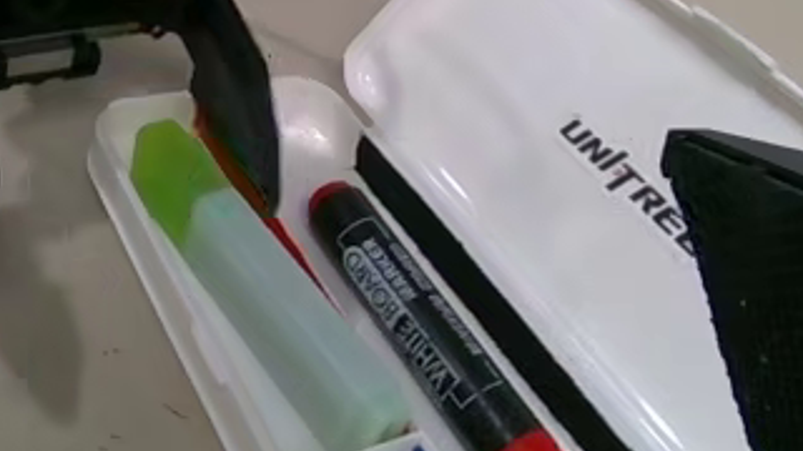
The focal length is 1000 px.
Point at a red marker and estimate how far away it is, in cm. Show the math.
Location: (500, 429)
Endpoints: (438, 405), (495, 364)
Apparent span = sqrt((495 - 438)^2 + (405 - 364)^2) = 70 px
True span: about 2.0 cm
Distance = focal length * true span / apparent span = 1000 * 2.0 / 70 = 28.6 cm
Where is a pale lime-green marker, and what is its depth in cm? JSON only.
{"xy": [350, 399], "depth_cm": 26.2}
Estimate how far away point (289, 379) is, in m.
0.270
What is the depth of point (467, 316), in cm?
30.2
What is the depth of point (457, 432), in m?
0.266
